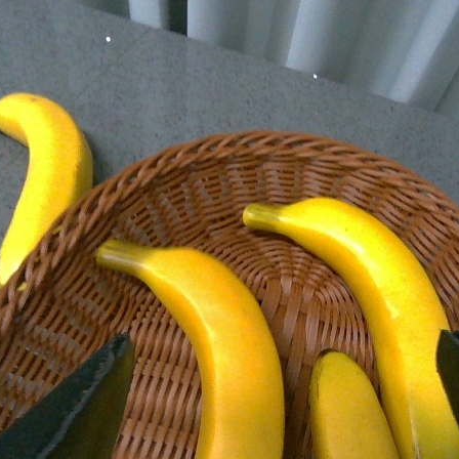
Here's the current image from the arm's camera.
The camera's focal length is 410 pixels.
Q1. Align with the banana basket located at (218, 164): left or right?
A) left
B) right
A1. A)

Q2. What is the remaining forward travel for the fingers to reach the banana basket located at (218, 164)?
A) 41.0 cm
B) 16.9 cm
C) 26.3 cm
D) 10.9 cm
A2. B)

